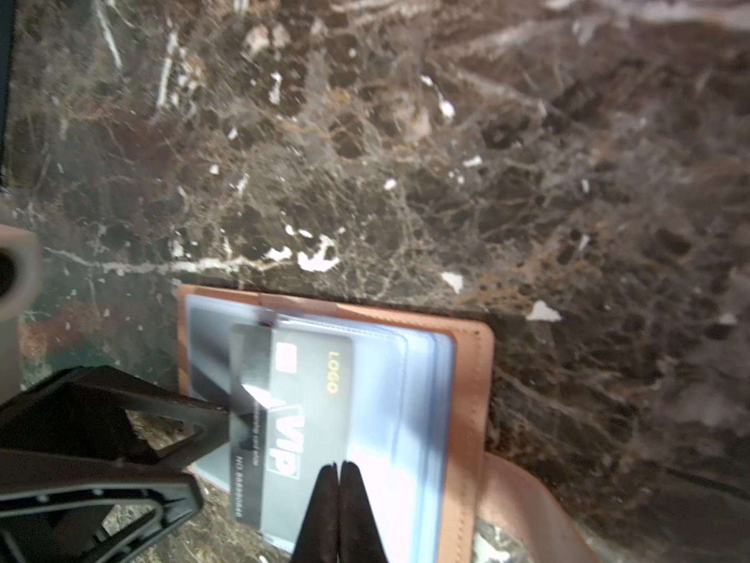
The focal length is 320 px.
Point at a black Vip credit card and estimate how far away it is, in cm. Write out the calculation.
Pixel: (290, 367)
Endpoints: (280, 537), (292, 330)
Size in pixels = √((292 − 280)² + (537 − 330)²) = 207 px
Physical size ≈ 8.6 cm
Depth = focal length × physical size ÷ size in pixels = 320 × 8.6 ÷ 207 = 13.3 cm
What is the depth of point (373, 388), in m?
0.120
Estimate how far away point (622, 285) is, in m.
0.089
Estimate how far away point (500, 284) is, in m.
0.105
